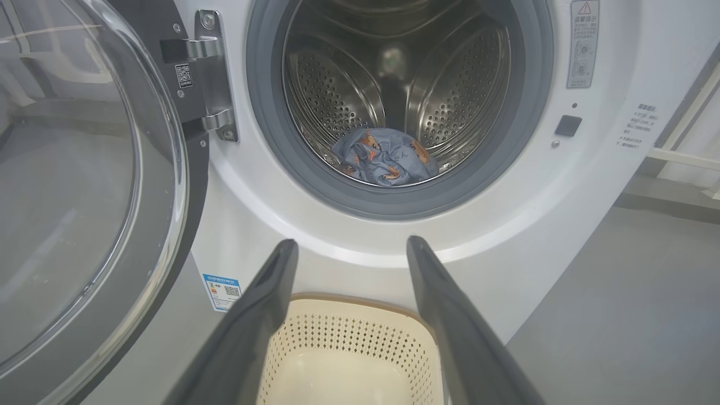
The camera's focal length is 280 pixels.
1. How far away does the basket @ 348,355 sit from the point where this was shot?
It's 505 millimeters away.
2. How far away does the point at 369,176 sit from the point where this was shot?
It's 444 millimeters away.
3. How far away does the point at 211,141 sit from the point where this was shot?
It's 340 millimeters away.
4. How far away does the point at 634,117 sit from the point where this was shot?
It's 268 millimeters away.
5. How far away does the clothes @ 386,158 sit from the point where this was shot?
It's 444 millimeters away.
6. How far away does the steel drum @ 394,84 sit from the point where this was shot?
It's 610 millimeters away.
